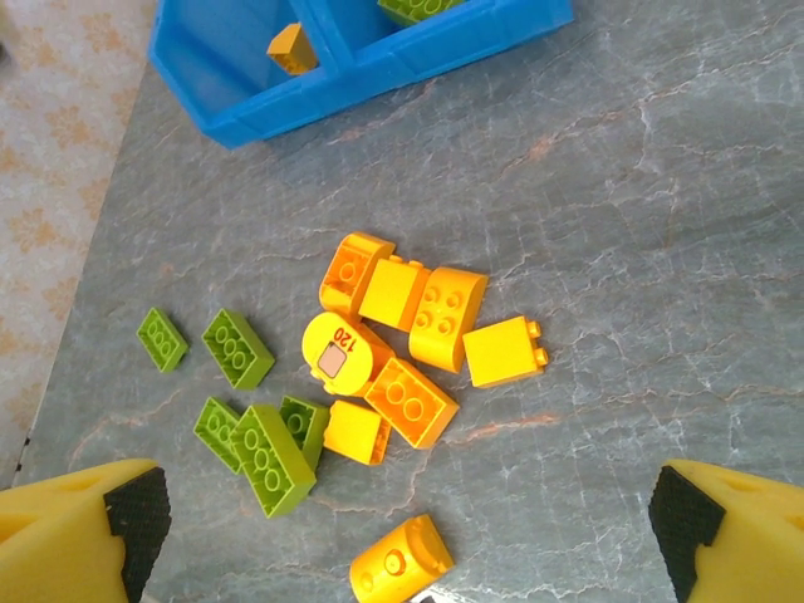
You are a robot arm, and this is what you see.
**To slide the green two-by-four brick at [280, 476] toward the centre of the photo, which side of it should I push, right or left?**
left

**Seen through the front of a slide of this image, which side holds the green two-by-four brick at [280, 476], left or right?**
left

